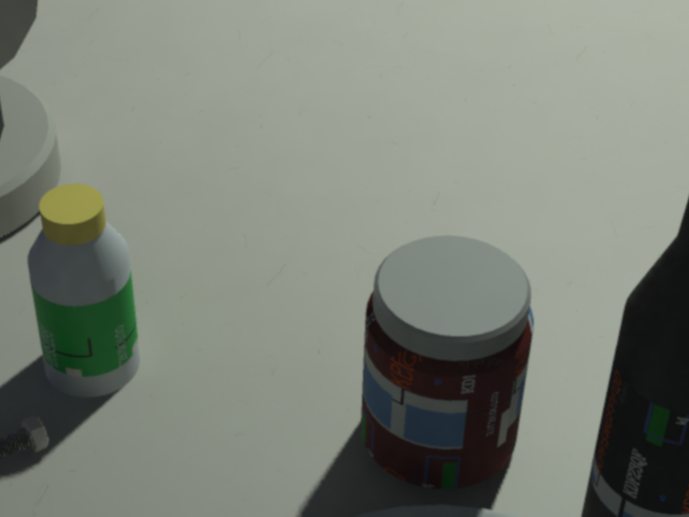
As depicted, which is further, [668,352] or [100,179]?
[100,179]

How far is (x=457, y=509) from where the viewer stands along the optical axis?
2.154 feet

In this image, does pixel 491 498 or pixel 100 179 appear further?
pixel 100 179

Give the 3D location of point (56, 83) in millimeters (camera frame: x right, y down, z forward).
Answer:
(-187, -114, 940)

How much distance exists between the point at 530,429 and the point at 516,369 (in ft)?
0.268

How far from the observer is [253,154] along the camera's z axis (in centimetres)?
88.8

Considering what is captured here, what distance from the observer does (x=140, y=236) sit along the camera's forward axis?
2.716ft

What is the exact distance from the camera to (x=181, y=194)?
33.75 inches

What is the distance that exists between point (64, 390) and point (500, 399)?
0.227 meters

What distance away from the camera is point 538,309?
0.790m

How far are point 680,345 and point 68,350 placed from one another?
0.306 metres

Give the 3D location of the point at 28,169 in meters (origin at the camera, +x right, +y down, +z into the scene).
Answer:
(-0.179, -0.050, 0.817)

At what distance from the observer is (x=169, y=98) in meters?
0.930

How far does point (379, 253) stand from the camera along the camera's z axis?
0.821 meters

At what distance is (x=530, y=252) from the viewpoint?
82.5cm

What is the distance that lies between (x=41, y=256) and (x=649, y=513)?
0.994 ft

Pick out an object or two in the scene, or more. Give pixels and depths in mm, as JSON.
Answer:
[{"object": "bottle", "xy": [83, 295], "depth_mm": 688}, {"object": "jar", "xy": [445, 361], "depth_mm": 637}]

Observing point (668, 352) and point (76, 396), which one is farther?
point (76, 396)
